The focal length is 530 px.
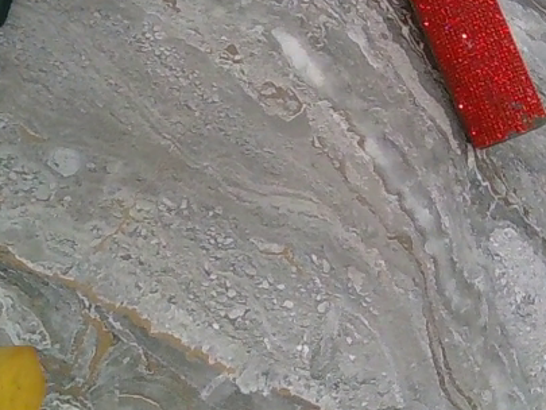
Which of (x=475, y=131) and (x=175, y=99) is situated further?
(x=475, y=131)

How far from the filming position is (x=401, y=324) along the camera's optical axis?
23.6 cm

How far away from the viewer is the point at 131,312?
0.186 meters

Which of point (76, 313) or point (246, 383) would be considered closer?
point (76, 313)

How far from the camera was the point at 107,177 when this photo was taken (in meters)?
0.192

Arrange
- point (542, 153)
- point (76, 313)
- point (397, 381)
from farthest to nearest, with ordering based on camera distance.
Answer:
1. point (542, 153)
2. point (397, 381)
3. point (76, 313)

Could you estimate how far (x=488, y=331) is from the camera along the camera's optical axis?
25.8cm

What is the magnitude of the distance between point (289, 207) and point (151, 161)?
0.060 meters

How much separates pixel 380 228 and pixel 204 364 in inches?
3.93

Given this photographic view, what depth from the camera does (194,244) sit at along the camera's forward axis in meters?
0.201

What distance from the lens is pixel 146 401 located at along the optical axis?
183mm

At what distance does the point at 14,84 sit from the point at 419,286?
187 millimetres

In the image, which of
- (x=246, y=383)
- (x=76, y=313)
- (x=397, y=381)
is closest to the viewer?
(x=76, y=313)

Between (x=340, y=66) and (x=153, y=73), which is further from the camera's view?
(x=340, y=66)

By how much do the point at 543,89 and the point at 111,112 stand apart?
267mm

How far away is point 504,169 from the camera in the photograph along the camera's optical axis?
29.0 centimetres

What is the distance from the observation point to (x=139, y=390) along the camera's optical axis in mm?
182

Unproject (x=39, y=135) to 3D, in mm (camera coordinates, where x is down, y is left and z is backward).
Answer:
(-24, 81, -185)

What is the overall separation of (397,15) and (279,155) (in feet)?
0.379

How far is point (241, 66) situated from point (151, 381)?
130mm

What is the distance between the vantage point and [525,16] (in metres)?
0.332

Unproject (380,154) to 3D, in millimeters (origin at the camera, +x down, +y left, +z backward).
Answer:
(-24, -52, -252)

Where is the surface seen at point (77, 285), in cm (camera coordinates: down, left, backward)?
(2.7, 6.5, -18.1)
